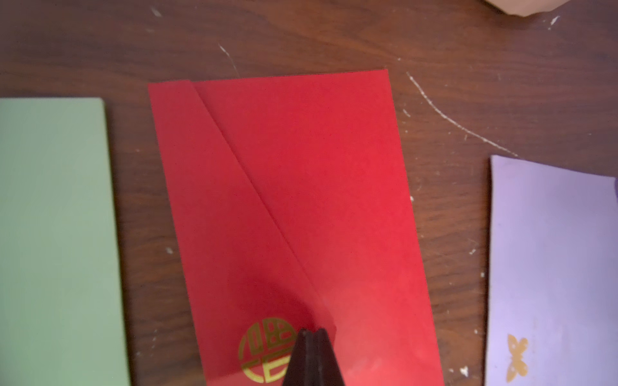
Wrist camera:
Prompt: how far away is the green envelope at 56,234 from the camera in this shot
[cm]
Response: Approximately 7.7cm.

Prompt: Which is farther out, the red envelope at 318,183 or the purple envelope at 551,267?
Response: The purple envelope is farther.

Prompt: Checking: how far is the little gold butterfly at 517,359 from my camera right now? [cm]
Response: Maybe 12.6cm.

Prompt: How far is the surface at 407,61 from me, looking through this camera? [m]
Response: That's 0.114m.

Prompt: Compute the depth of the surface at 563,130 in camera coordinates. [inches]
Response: Somewhere near 5.6in.

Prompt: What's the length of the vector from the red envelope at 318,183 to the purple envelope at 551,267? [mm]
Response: Straight line: 158mm.

